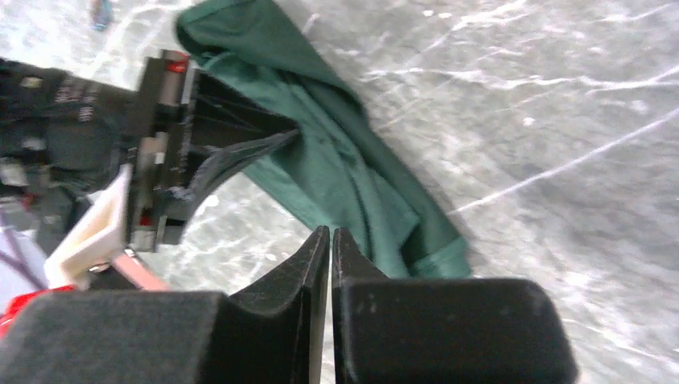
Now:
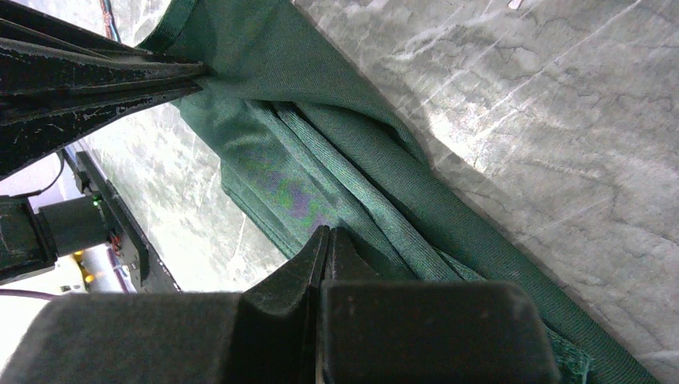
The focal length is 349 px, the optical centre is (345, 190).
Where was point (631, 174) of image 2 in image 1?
[446, 141]
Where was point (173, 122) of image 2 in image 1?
hidden
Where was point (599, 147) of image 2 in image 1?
[437, 130]
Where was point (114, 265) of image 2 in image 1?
[6, 225]
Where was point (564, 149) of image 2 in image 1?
[426, 129]
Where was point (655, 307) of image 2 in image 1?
[451, 193]
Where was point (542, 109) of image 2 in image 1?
[419, 112]
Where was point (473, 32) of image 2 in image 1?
[396, 76]
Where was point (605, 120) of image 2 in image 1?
[440, 119]
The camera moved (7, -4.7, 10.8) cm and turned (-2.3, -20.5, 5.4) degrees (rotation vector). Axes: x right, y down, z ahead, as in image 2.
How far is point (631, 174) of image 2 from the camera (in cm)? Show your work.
Same point in image 1: (446, 141)
Lens distortion: small
With the camera's turn undone = (446, 141) rotated by (2.3, 20.5, -5.4) degrees = (598, 98)
Shift in y = 98 - 174 = -76 px
Pixels from centre = 98 - 190 = -92 px
Depth = (focal length · move down - pixels from centre · move ahead) / shift = (349 · (-4.7) - (-92) · 10.8) / (-76) = (-1640.3 - (-993.6)) / (-76) = -646.7 / (-76) = 8.5 cm
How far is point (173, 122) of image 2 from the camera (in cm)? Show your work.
Same point in image 1: hidden, so can't triangulate
Estimated depth ≈ 25.3 cm
